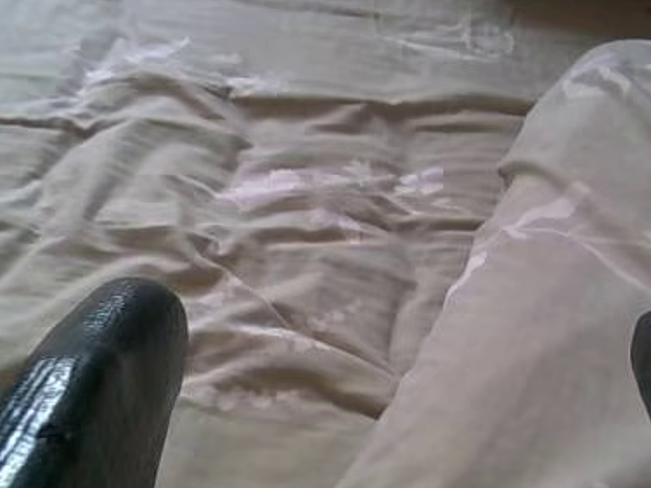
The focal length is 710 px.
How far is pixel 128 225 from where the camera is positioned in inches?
20.94

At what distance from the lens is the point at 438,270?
0.532m

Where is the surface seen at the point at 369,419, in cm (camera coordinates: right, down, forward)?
(2.6, 10.8, 42.4)

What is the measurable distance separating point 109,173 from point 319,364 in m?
0.250

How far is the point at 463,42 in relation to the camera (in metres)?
0.775

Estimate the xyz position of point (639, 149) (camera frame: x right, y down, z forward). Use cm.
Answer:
(21.5, -6.5, 47.0)

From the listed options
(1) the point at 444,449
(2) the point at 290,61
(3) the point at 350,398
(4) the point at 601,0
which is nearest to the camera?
(1) the point at 444,449

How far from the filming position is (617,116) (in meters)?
0.502

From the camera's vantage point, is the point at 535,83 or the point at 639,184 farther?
the point at 535,83

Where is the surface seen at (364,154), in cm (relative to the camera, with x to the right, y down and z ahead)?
(3.4, -7.9, 62.7)

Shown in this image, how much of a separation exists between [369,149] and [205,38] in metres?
0.231

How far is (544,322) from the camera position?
351 mm

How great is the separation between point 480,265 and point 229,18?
0.475 metres

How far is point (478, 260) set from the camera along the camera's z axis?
1.406ft

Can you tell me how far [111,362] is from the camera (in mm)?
76

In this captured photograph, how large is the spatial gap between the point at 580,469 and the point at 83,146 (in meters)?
0.478

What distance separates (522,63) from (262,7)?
0.291 meters

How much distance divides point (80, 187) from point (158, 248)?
0.310 feet

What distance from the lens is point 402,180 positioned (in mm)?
607

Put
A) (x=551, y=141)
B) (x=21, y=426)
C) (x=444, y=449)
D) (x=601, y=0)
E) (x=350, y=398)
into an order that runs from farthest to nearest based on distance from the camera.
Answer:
(x=601, y=0) > (x=551, y=141) > (x=350, y=398) > (x=444, y=449) > (x=21, y=426)

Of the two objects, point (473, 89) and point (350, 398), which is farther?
point (473, 89)

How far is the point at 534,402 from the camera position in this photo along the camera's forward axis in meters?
0.308

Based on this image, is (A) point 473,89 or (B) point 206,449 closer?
(B) point 206,449
